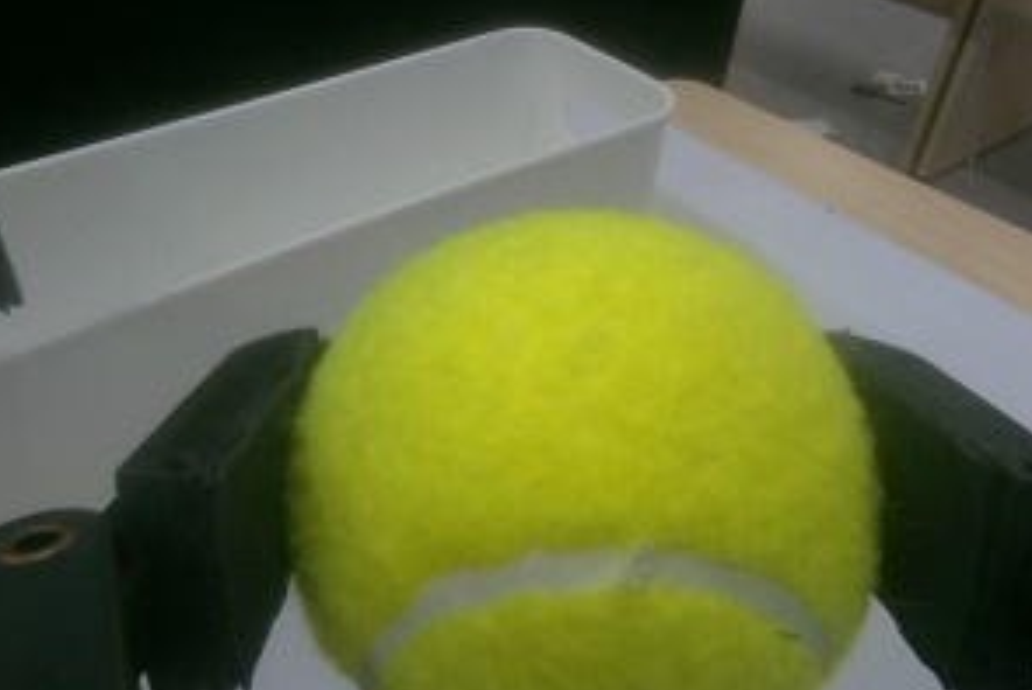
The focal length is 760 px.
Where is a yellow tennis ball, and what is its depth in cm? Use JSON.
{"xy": [585, 495], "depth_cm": 6.7}
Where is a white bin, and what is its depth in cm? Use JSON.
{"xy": [204, 232], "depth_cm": 28.9}
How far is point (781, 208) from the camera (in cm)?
39.2
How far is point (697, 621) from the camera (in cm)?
6.8
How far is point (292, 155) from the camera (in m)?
0.29
